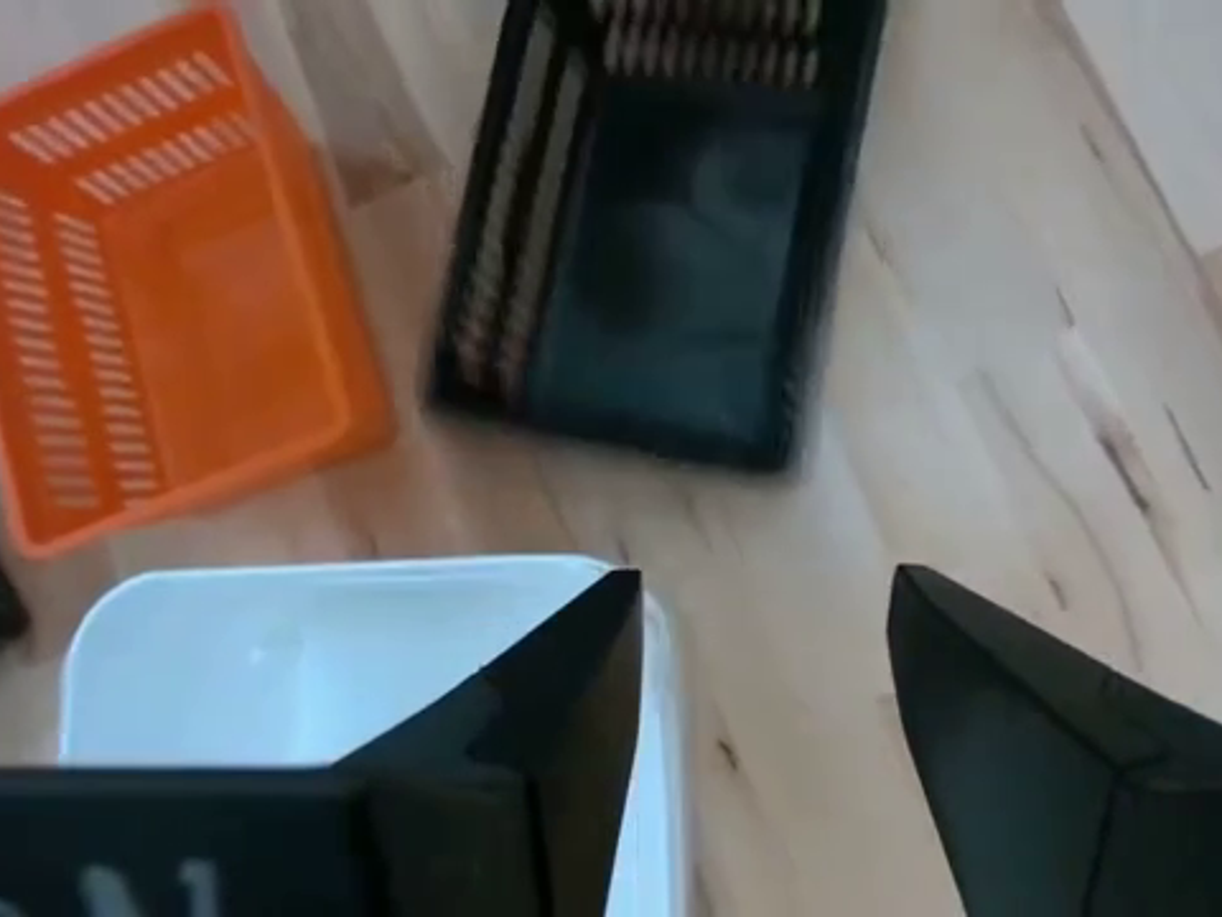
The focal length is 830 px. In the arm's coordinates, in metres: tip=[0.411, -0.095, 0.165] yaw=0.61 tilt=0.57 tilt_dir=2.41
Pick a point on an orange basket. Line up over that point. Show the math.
Orange basket: pixel (151, 258)
Going straight down, the gripper lands at: (790, 616)
Gap right in the picture: about -0.242 m
Gap up in the picture: about 0.136 m
Picture right, in the arm's axes = (cos(yaw), sin(yaw)) = (cos(0.61), sin(0.61)) = (0.820, 0.573)
Picture up, in the arm's axes = (-sin(yaw), cos(yaw)) = (-0.573, 0.820)
Move = gap right * picture right + gap up * picture up = -0.242 * (0.820, 0.573) + 0.136 * (-0.573, 0.820) = (-0.276, -0.027) m
Target = tip + move = (0.411, -0.095) + (-0.276, -0.027) = (0.135, -0.122) m
Length of the move = sqrt((-0.276)^2 + (-0.027)^2) = 0.277 m
Lined up to begin with (within 0.02 m)? 0.277 >= 0.02, so no
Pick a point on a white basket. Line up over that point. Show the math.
White basket: pixel (240, 666)
Going straight down, the gripper lands at: (790, 616)
Gap right in the picture: about -0.180 m
Gap up in the picture: about -0.017 m
Picture right, in the arm's axes = (cos(yaw), sin(yaw)) = (cos(0.61), sin(0.61)) = (0.820, 0.573)
Picture up, in the arm's axes = (-sin(yaw), cos(yaw)) = (-0.573, 0.820)
Move = gap right * picture right + gap up * picture up = -0.180 * (0.820, 0.573) + (-0.017) * (-0.573, 0.820) = (-0.138, -0.117) m
Target = tip + move = (0.411, -0.095) + (-0.138, -0.117) = (0.273, -0.212) m
Length of the move = sqrt((-0.138)^2 + (-0.117)^2) = 0.181 m
Lined up to begin with (within 0.02 m)? 0.181 >= 0.02, so no
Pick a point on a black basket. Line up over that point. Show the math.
Black basket: pixel (660, 179)
Going straight down, the gripper lands at: (790, 616)
Gap right in the picture: about -0.042 m
Gap up in the picture: about 0.153 m
Picture right, in the arm's axes = (cos(yaw), sin(yaw)) = (cos(0.61), sin(0.61)) = (0.820, 0.573)
Picture up, in the arm's axes = (-sin(yaw), cos(yaw)) = (-0.573, 0.820)
Move = gap right * picture right + gap up * picture up = -0.042 * (0.820, 0.573) + 0.153 * (-0.573, 0.820) = (-0.122, 0.101) m
Target = tip + move = (0.411, -0.095) + (-0.122, 0.101) = (0.289, 0.006) m
Length of the move = sqrt((-0.122)^2 + 0.101^2) = 0.158 m
Lined up to begin with (within 0.02 m)? 0.158 >= 0.02, so no
